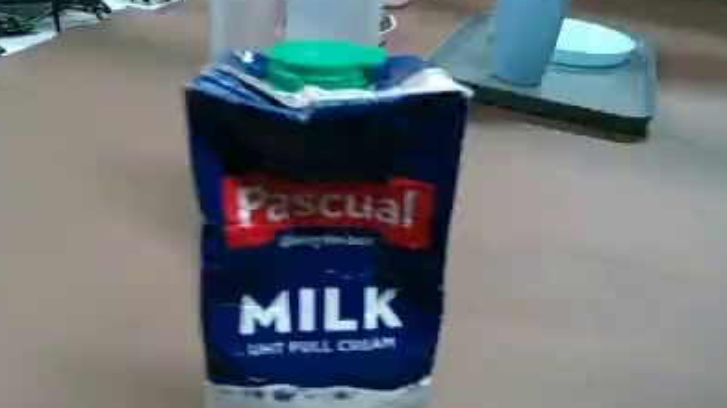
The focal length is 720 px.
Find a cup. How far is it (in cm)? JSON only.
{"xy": [531, 4], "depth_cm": 74.1}
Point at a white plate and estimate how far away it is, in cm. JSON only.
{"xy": [588, 45], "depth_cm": 88.6}
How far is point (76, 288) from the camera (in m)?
0.414
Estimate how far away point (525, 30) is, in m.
0.756
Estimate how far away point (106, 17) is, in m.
0.876
